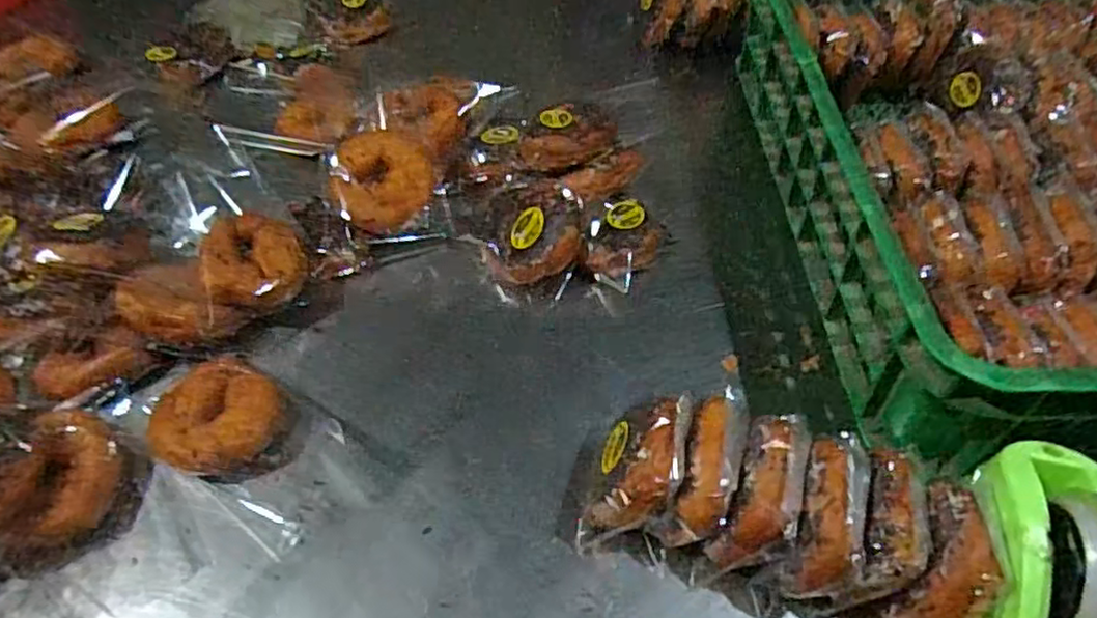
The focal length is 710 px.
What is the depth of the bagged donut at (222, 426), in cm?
54.5
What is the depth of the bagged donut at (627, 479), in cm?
48.8
